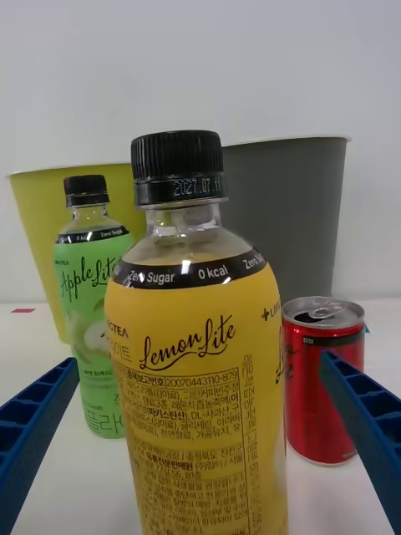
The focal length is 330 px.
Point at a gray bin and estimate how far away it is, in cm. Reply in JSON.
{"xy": [291, 203], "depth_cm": 32.3}
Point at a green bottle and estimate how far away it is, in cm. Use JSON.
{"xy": [85, 255], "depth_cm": 23.0}
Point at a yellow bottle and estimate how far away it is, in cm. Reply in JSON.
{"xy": [194, 331], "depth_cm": 9.1}
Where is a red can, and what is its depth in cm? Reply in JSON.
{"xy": [312, 424], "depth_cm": 21.5}
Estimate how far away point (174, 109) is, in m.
0.492
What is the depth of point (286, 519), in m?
0.130
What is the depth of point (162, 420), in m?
0.099
